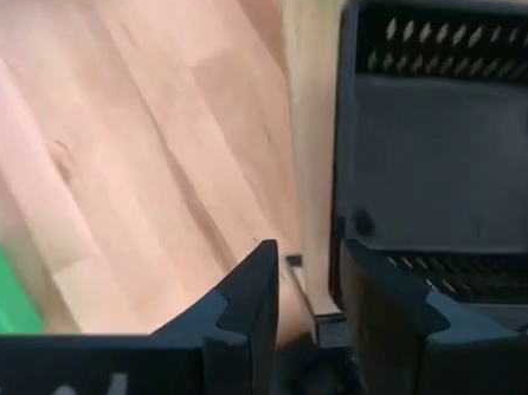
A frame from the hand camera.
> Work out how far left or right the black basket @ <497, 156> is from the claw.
10.4 centimeters right
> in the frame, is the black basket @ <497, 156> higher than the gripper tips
yes
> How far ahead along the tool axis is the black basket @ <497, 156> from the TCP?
9.6 centimeters
